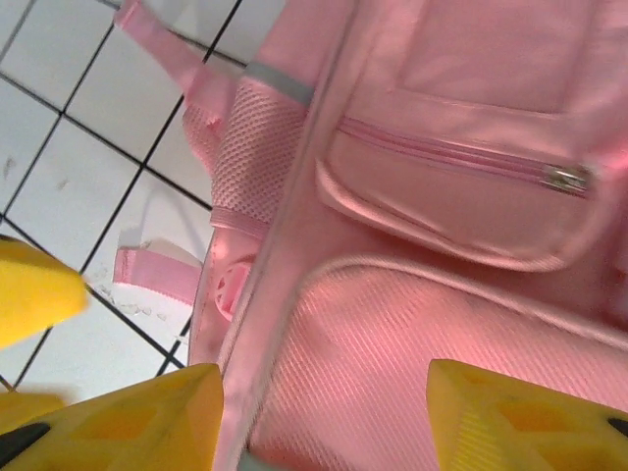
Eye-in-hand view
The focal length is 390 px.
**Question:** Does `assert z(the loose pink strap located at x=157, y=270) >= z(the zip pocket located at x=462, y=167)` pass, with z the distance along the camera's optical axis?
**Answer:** Yes.

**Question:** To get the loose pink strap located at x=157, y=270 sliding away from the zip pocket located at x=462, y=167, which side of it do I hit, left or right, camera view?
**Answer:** Right.

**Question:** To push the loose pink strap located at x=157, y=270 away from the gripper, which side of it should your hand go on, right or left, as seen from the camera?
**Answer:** Right.

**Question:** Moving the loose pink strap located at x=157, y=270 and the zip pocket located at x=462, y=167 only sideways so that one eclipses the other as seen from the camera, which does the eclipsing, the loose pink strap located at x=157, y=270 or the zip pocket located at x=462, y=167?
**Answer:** The zip pocket.

